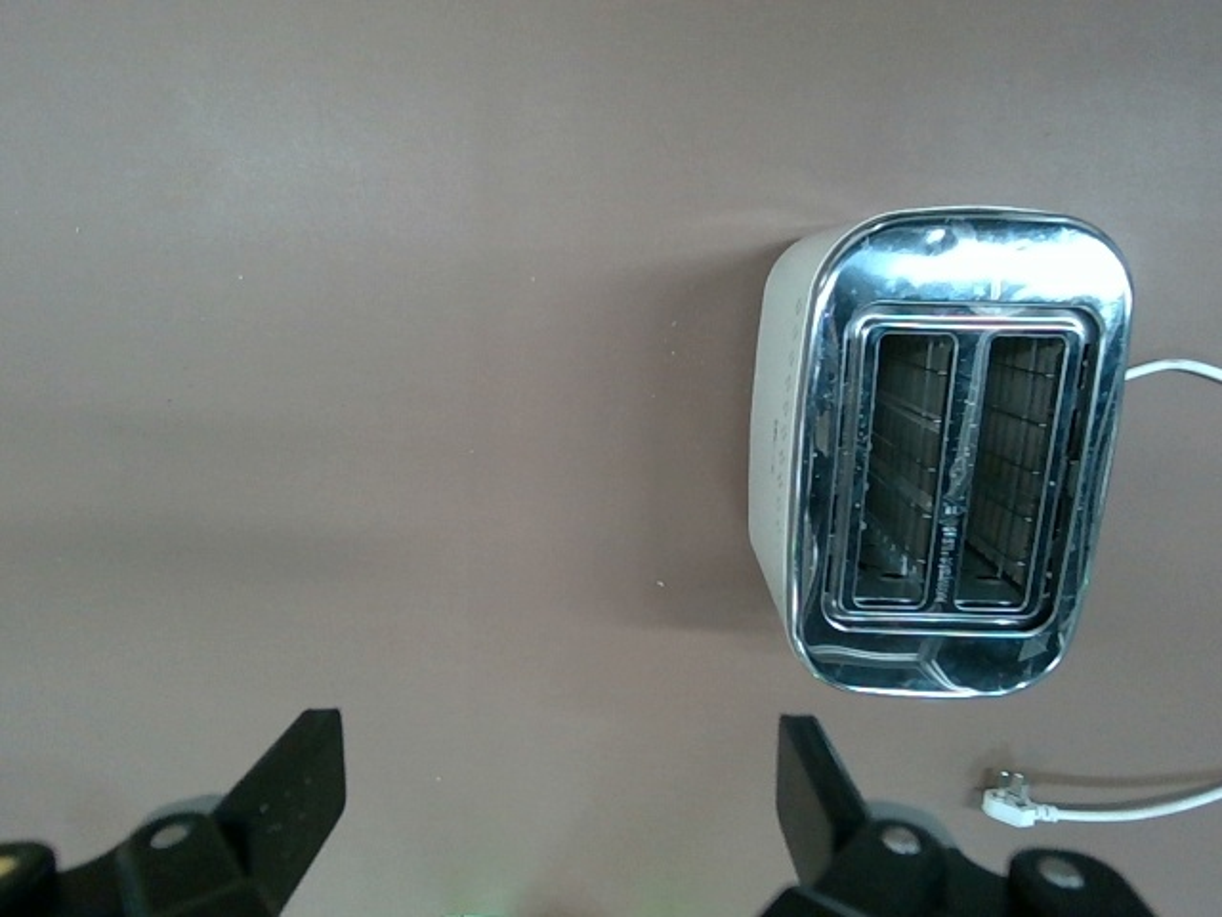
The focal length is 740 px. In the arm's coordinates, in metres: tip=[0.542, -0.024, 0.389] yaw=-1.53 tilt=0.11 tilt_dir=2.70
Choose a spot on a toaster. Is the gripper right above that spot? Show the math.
Toaster: pixel (944, 348)
Spot straight below the gripper: (623, 429)
Gap right in the picture ≈ 0.164 m
Gap up in the picture ≈ 0.068 m
Picture right, in the arm's axes = (cos(yaw), sin(yaw)) = (cos(-1.53), sin(-1.53)) = (0.041, -0.999)
Picture up, in the arm's axes = (-sin(yaw), cos(yaw)) = (0.999, 0.041)
Move = gap right * picture right + gap up * picture up = 0.164 * (0.041, -0.999) + 0.068 * (0.999, 0.041) = (0.075, -0.161) m
Goal = tip + move = (0.542, -0.024) + (0.075, -0.161) = (0.617, -0.185) m
Length of the move = sqrt(0.075^2 + (-0.161)^2) = 0.178 m
Lined up (within 0.02 m)? 0.178 >= 0.02, so no
